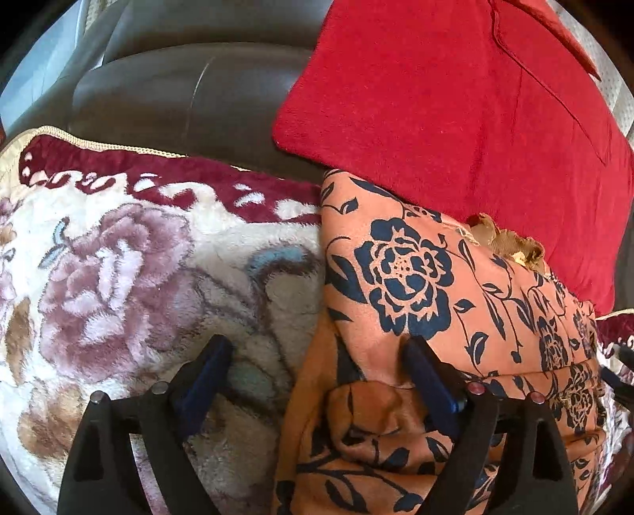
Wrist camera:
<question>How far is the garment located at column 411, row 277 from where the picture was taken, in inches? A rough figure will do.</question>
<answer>about 5 inches</answer>
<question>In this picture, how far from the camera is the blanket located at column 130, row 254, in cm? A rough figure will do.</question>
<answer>about 13 centimeters</answer>
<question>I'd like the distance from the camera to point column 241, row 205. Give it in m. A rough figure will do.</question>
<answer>about 0.17 meters</answer>
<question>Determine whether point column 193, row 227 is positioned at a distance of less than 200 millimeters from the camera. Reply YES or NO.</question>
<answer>YES</answer>
